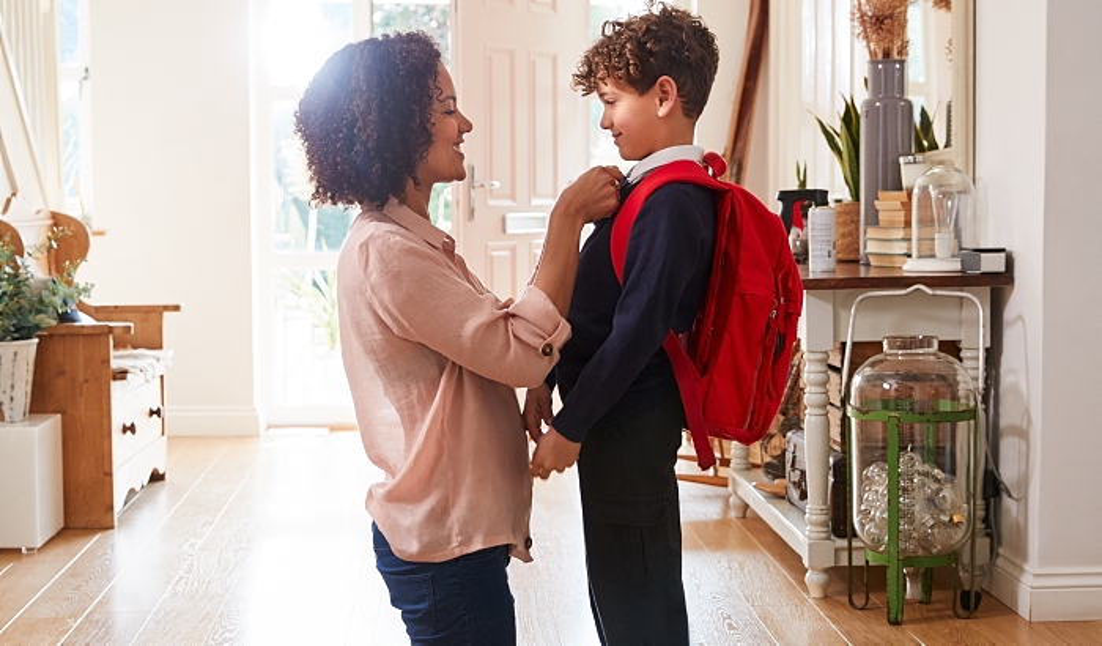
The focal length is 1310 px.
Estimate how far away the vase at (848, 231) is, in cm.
414.5
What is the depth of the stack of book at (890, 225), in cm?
372.3
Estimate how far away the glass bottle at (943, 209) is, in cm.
346.5
